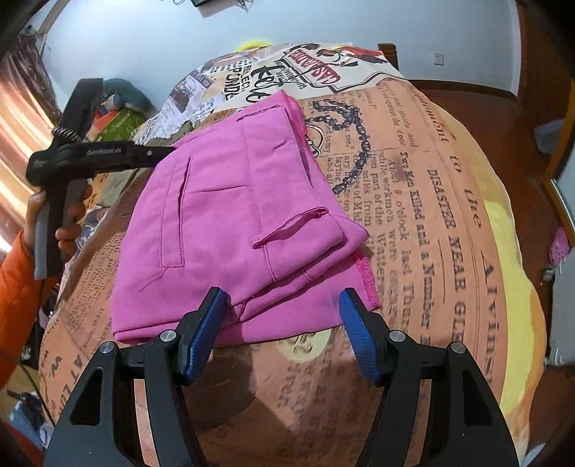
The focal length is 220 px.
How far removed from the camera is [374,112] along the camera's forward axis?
8.04 inches

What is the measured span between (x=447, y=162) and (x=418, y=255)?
0.11 meters

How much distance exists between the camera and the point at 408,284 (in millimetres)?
113

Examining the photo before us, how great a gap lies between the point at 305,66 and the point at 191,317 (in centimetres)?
48.2

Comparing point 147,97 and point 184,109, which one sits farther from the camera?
point 147,97

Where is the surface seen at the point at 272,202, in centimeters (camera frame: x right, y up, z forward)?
(-0.5, 2.2, 13.4)

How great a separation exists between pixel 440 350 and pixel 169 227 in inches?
6.76

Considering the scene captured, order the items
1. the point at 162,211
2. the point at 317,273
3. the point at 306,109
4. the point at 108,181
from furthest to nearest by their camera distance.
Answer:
1. the point at 108,181
2. the point at 306,109
3. the point at 162,211
4. the point at 317,273

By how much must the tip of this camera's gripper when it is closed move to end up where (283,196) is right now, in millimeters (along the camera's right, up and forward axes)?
(0, 62, 5)

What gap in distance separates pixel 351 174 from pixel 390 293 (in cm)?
11.2

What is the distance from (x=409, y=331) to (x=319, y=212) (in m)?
0.08

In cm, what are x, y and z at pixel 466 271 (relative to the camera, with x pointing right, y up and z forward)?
(11.8, -2.1, 10.3)

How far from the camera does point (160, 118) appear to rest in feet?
1.88

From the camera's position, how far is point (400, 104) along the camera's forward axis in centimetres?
19.8

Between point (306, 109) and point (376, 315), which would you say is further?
point (306, 109)

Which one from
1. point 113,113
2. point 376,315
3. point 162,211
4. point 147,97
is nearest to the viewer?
point 376,315

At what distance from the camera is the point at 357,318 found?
0.09m

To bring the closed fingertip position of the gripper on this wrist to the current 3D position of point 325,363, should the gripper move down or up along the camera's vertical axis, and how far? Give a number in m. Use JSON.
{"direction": "down", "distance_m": 0.026}

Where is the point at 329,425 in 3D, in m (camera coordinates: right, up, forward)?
(0.023, -0.087, 0.075)

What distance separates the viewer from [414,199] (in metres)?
0.14

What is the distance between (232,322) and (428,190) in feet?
0.55

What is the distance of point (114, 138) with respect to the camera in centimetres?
108.8

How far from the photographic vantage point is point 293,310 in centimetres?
11.6

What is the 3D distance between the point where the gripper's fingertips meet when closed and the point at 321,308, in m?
0.03

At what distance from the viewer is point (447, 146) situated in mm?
159

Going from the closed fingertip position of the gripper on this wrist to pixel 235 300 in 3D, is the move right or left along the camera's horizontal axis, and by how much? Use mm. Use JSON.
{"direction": "left", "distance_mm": 26}

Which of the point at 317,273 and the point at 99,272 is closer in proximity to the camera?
the point at 317,273
